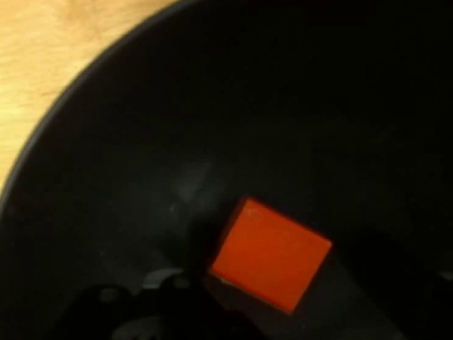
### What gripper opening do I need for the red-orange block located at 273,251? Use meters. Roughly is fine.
0.03 meters

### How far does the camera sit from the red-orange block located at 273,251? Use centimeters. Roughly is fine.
14 centimeters

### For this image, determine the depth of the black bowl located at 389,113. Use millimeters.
143 millimeters

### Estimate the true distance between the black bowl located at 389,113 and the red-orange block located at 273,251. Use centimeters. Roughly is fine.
6 centimeters

